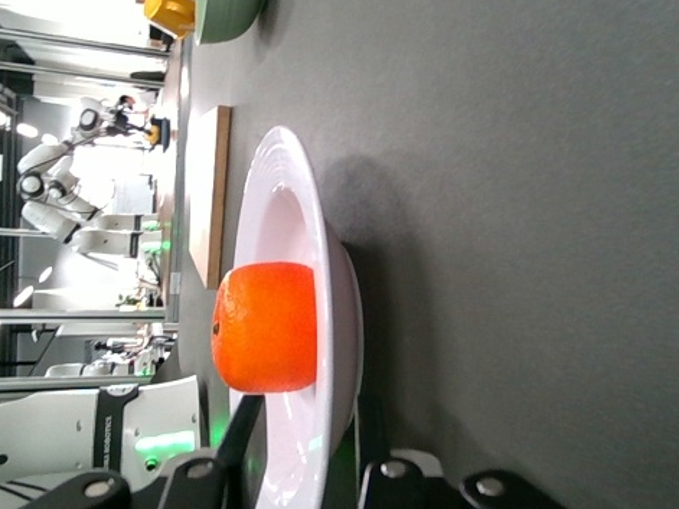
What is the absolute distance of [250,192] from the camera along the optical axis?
34.3 centimetres

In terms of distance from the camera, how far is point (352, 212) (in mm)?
278

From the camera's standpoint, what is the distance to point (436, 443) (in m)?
0.20

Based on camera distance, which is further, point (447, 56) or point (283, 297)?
point (283, 297)

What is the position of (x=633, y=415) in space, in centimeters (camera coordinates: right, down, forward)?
(6.3, 3.5, 12.1)

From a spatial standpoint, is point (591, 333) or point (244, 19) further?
point (244, 19)

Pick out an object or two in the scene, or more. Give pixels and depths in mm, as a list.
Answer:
- orange [267, 325]: 254 mm

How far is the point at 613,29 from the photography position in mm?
129

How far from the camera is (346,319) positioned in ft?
0.68

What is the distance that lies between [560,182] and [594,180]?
0.038ft

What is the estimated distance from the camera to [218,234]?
703 millimetres

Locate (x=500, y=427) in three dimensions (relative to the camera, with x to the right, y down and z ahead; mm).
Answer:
(47, 50, 163)

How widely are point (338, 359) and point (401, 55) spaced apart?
0.13 metres

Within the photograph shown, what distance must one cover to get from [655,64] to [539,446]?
0.10 meters

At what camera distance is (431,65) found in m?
0.21

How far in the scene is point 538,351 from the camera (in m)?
0.15

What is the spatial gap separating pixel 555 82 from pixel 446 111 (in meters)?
0.06

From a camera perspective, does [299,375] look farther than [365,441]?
Yes
